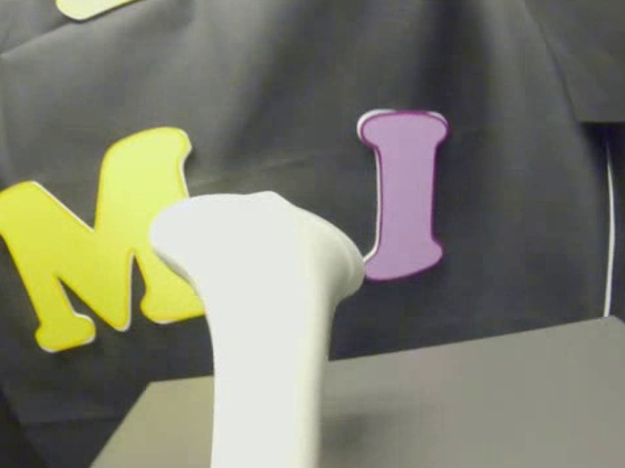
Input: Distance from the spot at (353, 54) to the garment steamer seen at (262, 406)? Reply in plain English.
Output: I'd say 560 millimetres.
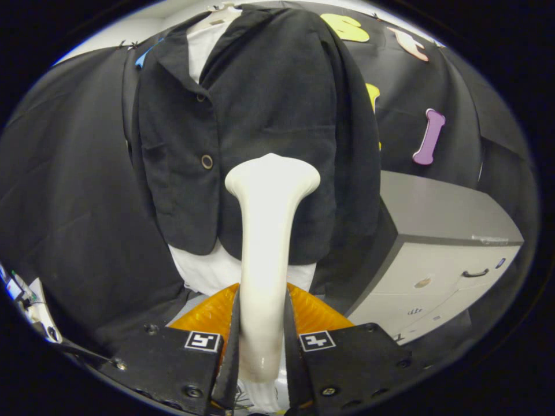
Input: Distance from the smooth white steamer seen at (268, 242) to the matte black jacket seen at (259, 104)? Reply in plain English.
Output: I'd say 210 millimetres.
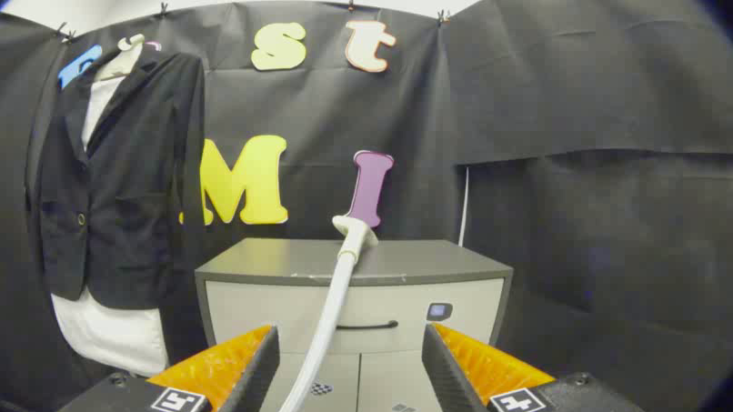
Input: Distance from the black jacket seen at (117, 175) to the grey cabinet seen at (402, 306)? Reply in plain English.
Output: I'd say 599 millimetres.
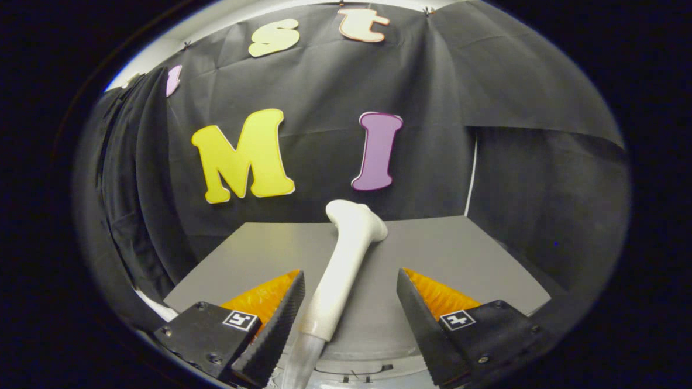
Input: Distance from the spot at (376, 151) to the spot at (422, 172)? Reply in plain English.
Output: I'd say 163 millimetres.
